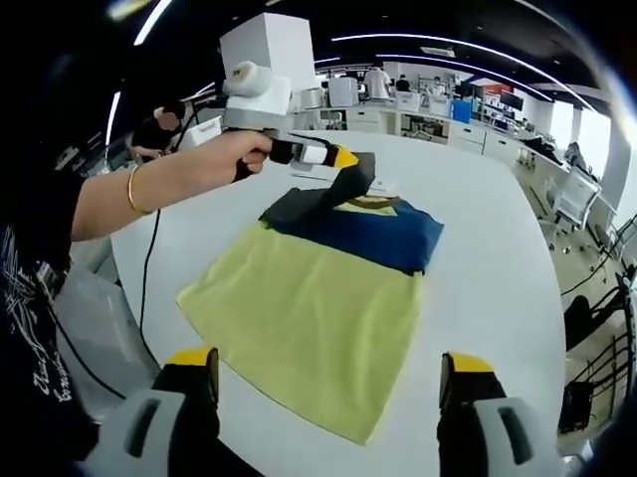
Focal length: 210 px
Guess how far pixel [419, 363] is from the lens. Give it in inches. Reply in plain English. Measured from the camera, pixel [419, 363] is 8.1 in away.
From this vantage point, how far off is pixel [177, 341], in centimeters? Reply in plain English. The camera is separated from pixel [177, 341] by 24.6 cm.
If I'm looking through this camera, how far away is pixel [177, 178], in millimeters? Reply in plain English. Pixel [177, 178] sits 148 mm from the camera.
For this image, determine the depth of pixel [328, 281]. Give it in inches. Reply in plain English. Pixel [328, 281] is at a depth of 12.1 in.
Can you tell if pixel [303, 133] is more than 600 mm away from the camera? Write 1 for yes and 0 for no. 1
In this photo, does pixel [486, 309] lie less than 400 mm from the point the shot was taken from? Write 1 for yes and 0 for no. 1
